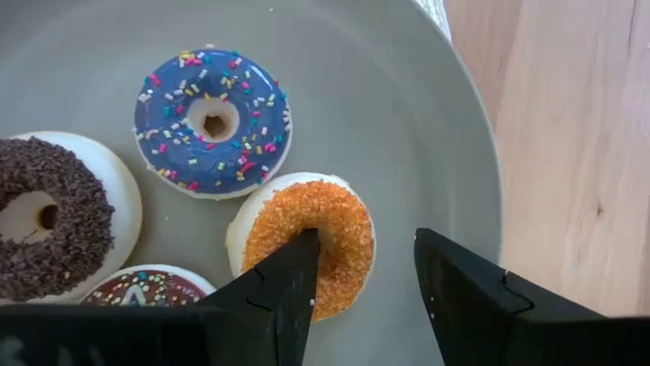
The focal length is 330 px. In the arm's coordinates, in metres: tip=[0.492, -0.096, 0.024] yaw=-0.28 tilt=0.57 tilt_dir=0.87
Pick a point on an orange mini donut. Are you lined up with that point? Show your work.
Orange mini donut: at (335, 229)
Where the gripper would land: (358, 244)
Gap right in the image ≈ -0.010 m
Gap up in the image ≈ 0.005 m
Image right, in the arm's axes = (cos(yaw), sin(yaw)) = (cos(-0.28), sin(-0.28)) = (0.961, -0.276)
Image up, in the arm's axes = (-sin(yaw), cos(yaw)) = (0.276, 0.961)
Move = gap right × image right + gap up × image up = -0.010 × (0.961, -0.276) + 0.005 × (0.276, 0.961) = (-0.008, 0.008) m
Target = tip + move = (0.492, -0.096) + (-0.008, 0.008) = (0.484, -0.088) m
Length of the move = √((-0.008)² + 0.008²) = 0.011 m
Lined up (within 0.02 m)? 0.011 < 0.02, so yes
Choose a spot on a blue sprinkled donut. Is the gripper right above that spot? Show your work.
Blue sprinkled donut: at (212, 120)
Where the gripper would land: (358, 244)
Gap right in the image ≈ -0.047 m
Gap up in the image ≈ 0.038 m
Image right, in the arm's axes = (cos(yaw), sin(yaw)) = (cos(-0.28), sin(-0.28)) = (0.961, -0.276)
Image up, in the arm's axes = (-sin(yaw), cos(yaw)) = (0.276, 0.961)
Move = gap right × image right + gap up × image up = -0.047 × (0.961, -0.276) + 0.038 × (0.276, 0.961) = (-0.035, 0.049) m
Target = tip + move = (0.492, -0.096) + (-0.035, 0.049) = (0.457, -0.047) m
Length of the move = √((-0.035)² + 0.049²) = 0.060 m
Lined up (within 0.02 m)? 0.060 ≥ 0.02, so no
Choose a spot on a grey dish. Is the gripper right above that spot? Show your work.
Grey dish: at (407, 102)
Where the gripper would land: (358, 244)
Gap right in the image ≈ 0.025 m
Gap up in the image ≈ 0.055 m
Image right, in the arm's axes = (cos(yaw), sin(yaw)) = (cos(-0.28), sin(-0.28)) = (0.961, -0.276)
Image up, in the arm's axes = (-sin(yaw), cos(yaw)) = (0.276, 0.961)
Move = gap right × image right + gap up × image up = 0.025 × (0.961, -0.276) + 0.055 × (0.276, 0.961) = (0.039, 0.046) m
Target = tip + move = (0.492, -0.096) + (0.039, 0.046) = (0.531, -0.050) m
Length of the move = √(0.039² + 0.046²) = 0.060 m
Lined up (within 0.02 m)? 0.060 ≥ 0.02, so no
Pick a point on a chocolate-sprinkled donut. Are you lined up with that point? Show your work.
Chocolate-sprinkled donut: at (42, 220)
Where the gripper would land: (358, 244)
Gap right in the image ≈ -0.093 m
Gap up in the image ≈ 0.006 m
Image right, in the arm's axes = (cos(yaw), sin(yaw)) = (cos(-0.28), sin(-0.28)) = (0.961, -0.276)
Image up, in the arm's axes = (-sin(yaw), cos(yaw)) = (0.276, 0.961)
Move = gap right × image right + gap up × image up = -0.093 × (0.961, -0.276) + 0.006 × (0.276, 0.961) = (-0.088, 0.031) m
Target = tip + move = (0.492, -0.096) + (-0.088, 0.031) = (0.404, -0.065) m
Length of the move = √((-0.088)² + 0.031²) = 0.093 m
Lined up (within 0.02 m)? 0.093 ≥ 0.02, so no
